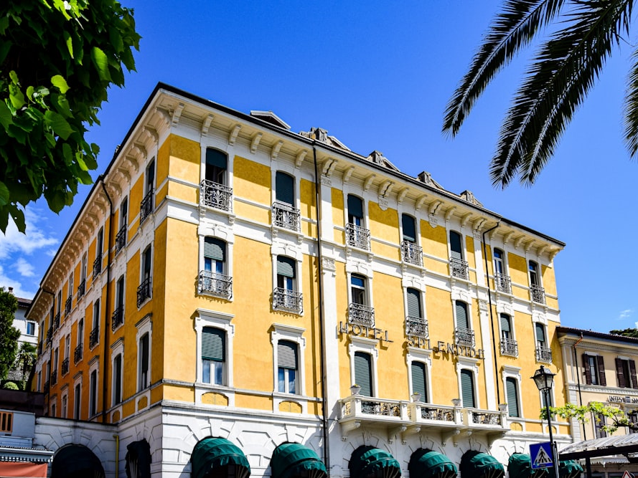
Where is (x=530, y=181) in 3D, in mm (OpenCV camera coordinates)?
(3968, -1076, 13435)

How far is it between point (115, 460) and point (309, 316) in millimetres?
8080

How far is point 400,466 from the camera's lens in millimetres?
25752

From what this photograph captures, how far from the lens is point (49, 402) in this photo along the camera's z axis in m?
37.8

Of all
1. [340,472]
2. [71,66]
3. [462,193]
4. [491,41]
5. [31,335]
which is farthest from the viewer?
[31,335]

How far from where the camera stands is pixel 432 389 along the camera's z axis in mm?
28448

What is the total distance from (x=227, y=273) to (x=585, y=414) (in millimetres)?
20092

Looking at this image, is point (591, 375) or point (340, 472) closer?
point (340, 472)

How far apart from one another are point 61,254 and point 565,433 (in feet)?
87.0

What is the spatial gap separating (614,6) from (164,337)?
16.0 metres

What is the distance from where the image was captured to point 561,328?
116 ft

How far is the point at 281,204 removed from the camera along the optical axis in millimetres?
26225

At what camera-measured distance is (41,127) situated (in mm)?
6014

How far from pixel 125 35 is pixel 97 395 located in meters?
22.7

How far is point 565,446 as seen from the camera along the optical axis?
33.4 meters

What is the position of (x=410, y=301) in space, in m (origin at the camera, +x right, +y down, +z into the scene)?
(3.75, 2.55, 29.26)

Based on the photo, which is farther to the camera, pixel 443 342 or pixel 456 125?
pixel 443 342

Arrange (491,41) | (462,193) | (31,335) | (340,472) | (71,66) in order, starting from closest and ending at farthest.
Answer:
(71,66) → (491,41) → (340,472) → (462,193) → (31,335)

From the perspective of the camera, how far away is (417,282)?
29622 millimetres

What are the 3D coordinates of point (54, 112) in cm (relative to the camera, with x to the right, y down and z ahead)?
(-225, -108, 613)

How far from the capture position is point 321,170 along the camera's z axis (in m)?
27.8

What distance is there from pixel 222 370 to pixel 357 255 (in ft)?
24.8

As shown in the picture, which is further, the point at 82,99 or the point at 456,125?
the point at 456,125
